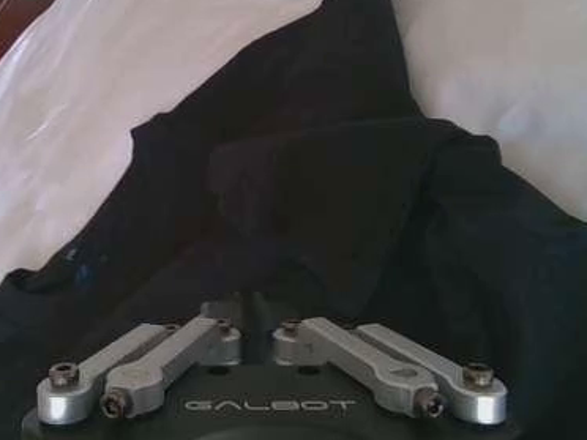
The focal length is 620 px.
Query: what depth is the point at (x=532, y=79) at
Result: 0.215m.
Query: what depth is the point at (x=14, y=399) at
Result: 0.393m.
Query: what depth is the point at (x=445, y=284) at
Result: 0.204m.
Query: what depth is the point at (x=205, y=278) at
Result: 0.305m.
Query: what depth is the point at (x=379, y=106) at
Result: 0.278m.
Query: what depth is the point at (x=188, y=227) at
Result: 0.361m.
